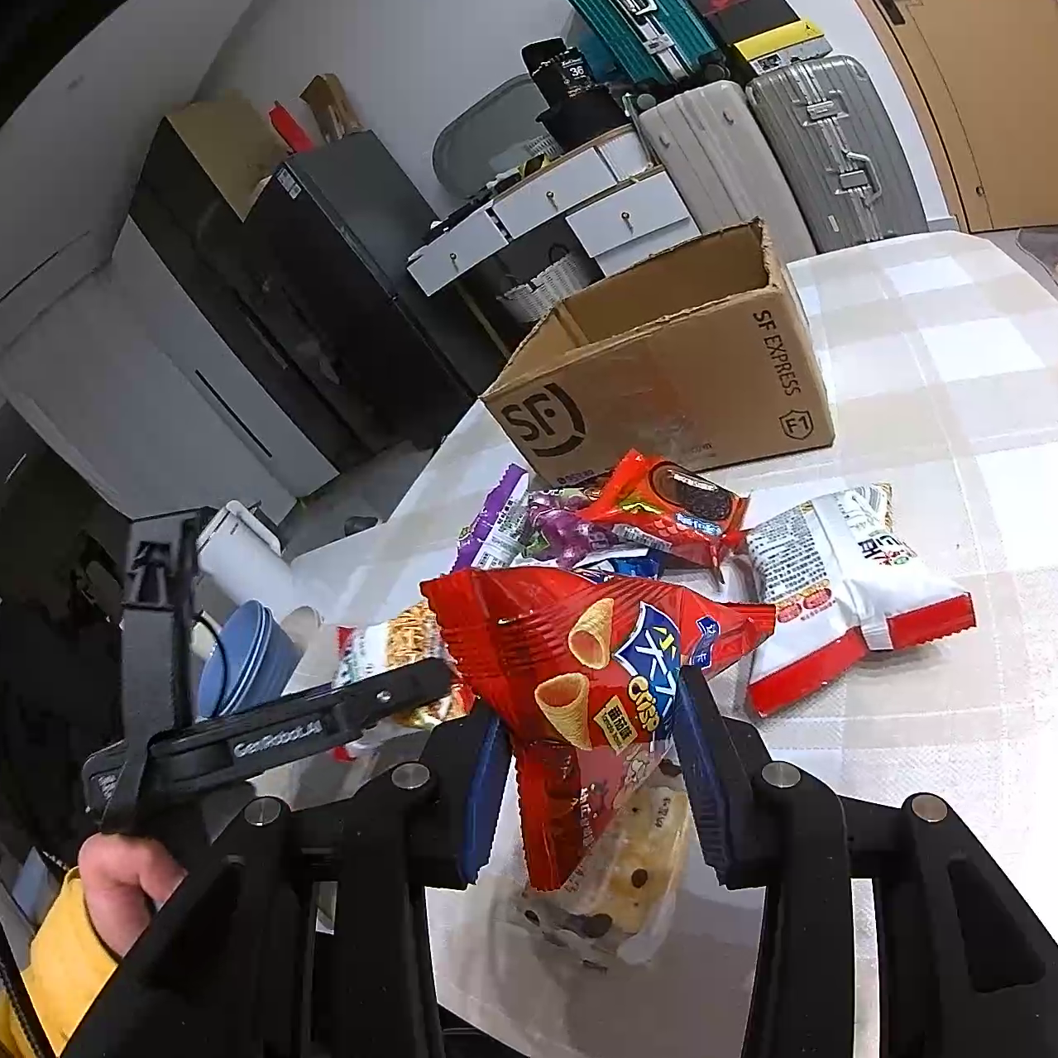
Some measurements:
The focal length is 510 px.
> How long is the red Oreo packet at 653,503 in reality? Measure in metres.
I make the red Oreo packet at 653,503 about 0.083 metres.
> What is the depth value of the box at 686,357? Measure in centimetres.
The depth is 27.8 centimetres.
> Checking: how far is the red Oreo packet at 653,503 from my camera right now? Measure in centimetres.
Roughly 26.7 centimetres.
